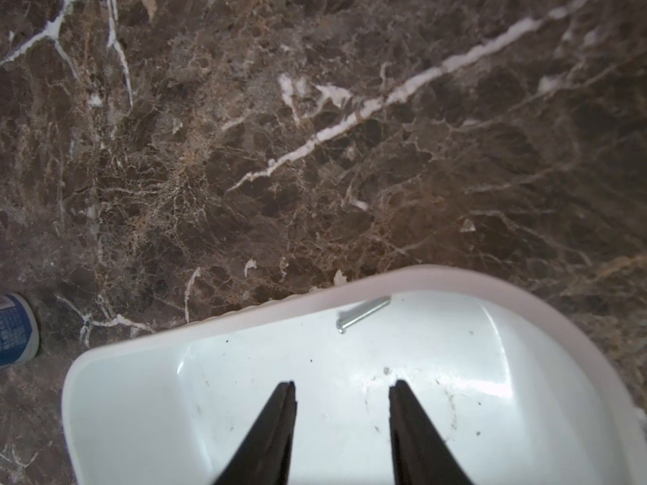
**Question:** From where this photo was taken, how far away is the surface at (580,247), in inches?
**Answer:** 4.4 in

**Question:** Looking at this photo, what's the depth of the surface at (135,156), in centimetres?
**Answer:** 20.7 cm

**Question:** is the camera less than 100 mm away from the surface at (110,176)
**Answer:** Nope

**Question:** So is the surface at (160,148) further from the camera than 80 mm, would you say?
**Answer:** Yep

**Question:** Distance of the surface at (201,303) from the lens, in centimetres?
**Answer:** 19.9 cm

